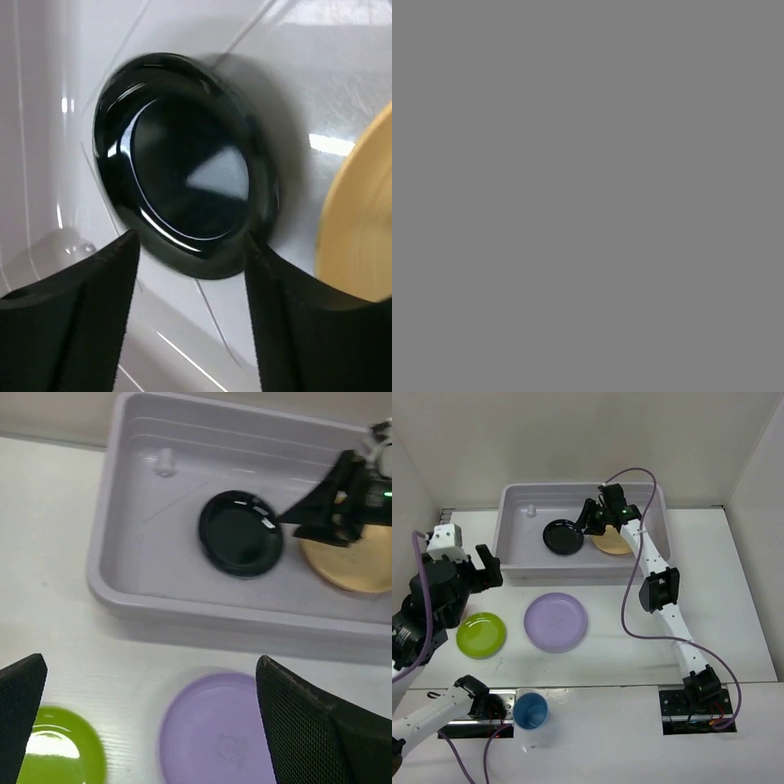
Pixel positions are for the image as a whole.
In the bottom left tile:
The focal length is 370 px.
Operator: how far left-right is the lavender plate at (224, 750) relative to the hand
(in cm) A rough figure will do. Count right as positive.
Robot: 8
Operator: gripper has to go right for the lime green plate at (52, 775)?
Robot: no
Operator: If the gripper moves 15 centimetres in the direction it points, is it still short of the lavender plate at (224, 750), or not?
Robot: no
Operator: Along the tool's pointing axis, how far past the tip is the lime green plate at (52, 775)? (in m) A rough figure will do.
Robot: 0.05
